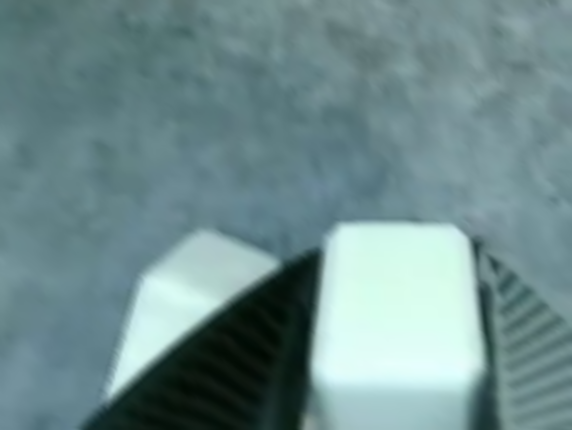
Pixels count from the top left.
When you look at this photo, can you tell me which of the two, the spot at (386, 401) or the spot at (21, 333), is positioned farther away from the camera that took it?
the spot at (21, 333)
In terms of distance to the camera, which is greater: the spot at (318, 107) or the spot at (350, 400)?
the spot at (318, 107)
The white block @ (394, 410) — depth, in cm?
~10.4 centimeters
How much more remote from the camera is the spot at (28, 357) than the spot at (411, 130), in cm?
~3.9 centimeters
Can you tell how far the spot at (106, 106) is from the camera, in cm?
~15.8 centimeters
